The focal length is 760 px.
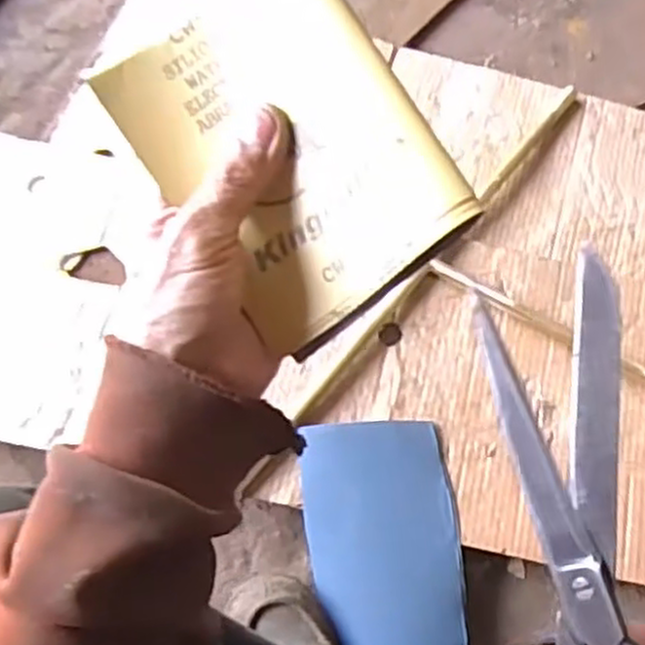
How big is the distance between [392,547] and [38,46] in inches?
26.97

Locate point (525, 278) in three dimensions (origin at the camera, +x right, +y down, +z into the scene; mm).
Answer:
(215, -44, 788)

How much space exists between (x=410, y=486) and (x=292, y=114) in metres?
0.444

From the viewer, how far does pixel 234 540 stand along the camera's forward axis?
724mm

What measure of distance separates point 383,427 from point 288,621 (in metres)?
0.188

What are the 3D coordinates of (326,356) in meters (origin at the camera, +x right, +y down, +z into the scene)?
(0.008, 0.035, 0.752)

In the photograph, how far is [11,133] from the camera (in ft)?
2.851

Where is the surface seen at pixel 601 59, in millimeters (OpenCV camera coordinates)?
(333, -307, 901)

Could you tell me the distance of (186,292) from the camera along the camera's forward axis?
11.85 inches

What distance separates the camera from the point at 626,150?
0.850 metres

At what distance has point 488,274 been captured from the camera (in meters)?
0.787

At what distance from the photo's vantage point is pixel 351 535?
2.211 feet

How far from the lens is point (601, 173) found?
0.839 meters

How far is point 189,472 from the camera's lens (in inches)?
12.19

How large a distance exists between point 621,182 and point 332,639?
570mm

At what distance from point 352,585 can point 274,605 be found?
0.234 ft

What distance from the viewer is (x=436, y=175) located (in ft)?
0.946
